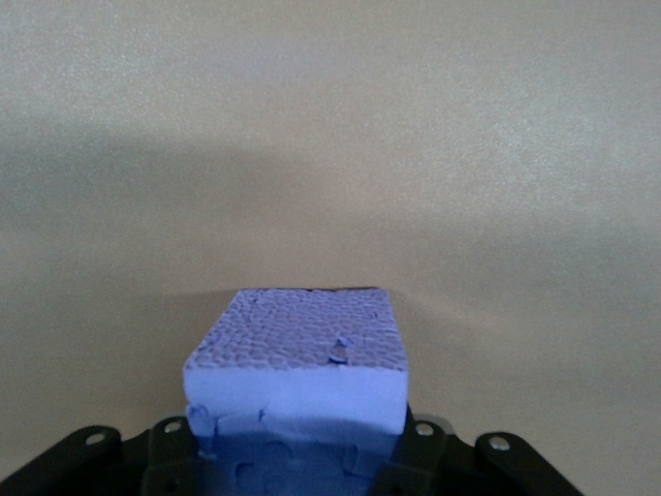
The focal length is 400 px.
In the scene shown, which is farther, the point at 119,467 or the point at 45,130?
the point at 45,130

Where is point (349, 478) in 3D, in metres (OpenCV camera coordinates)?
(0.004, 0.063, 0.111)

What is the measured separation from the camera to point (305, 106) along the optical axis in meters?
0.146

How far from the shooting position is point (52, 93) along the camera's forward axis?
0.141 metres

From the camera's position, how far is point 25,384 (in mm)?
165

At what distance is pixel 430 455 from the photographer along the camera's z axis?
0.338 feet

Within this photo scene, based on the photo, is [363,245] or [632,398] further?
[632,398]

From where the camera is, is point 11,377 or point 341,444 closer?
point 341,444

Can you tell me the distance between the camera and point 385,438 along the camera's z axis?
0.360 feet

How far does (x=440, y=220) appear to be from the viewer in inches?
6.19

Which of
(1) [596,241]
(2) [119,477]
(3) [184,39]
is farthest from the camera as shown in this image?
(1) [596,241]

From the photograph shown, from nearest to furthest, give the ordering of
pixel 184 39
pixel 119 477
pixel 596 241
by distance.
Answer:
pixel 119 477 < pixel 184 39 < pixel 596 241

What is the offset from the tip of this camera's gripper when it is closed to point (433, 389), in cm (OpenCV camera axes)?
(5.3, -0.3, 0.9)

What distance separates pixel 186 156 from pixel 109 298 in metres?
0.065

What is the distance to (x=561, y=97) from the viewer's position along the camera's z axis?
149mm

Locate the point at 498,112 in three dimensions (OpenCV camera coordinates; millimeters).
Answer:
(62, -53, 149)

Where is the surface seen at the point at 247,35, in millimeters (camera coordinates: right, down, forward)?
(-30, -76, 140)

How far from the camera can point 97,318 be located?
160 mm

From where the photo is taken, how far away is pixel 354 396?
0.345ft

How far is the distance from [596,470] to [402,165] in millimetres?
170

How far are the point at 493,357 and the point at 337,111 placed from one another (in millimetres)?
120

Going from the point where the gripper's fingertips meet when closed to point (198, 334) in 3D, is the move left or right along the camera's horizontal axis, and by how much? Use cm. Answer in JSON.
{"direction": "left", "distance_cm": 4.5}

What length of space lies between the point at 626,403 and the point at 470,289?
93 mm

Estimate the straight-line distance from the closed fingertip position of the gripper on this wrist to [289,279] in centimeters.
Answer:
5.2

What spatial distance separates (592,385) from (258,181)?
169 mm

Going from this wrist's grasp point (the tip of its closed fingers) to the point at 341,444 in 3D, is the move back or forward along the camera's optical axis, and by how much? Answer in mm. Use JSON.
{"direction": "back", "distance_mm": 56}

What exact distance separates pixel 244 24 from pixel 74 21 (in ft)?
0.189
